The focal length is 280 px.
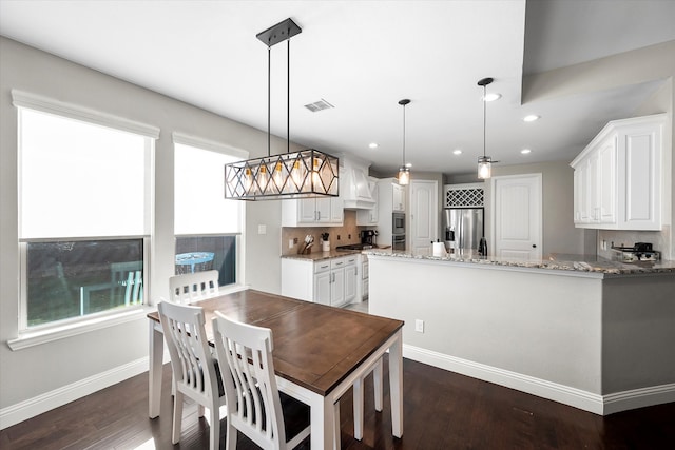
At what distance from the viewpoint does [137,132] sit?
2506 mm

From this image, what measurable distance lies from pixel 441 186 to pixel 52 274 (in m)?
6.44

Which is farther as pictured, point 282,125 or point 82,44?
point 282,125

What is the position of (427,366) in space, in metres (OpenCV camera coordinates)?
(0.86, 1.34, 2.67)

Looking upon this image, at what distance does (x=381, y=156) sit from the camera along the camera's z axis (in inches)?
197

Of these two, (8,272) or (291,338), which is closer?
(291,338)

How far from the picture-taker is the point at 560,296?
2.16 meters

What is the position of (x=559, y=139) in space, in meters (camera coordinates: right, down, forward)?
(3.08, -1.18, 3.90)

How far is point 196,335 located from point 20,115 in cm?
210

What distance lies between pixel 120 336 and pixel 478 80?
3702mm

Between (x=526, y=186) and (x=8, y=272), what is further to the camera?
(x=526, y=186)

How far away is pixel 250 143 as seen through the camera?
11.6ft

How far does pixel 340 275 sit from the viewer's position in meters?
4.42

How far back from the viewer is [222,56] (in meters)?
2.07

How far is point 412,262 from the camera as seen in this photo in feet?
9.23

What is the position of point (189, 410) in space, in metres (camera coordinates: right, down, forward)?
(-1.07, 1.34, 2.03)

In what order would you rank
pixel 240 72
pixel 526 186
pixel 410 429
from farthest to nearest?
pixel 526 186, pixel 240 72, pixel 410 429

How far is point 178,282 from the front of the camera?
2.30m

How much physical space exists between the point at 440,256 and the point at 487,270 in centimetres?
40

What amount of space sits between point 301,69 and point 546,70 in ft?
7.23

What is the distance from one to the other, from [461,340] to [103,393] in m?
3.01

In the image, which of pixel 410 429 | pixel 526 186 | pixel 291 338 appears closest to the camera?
pixel 291 338

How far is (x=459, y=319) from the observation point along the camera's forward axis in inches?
101
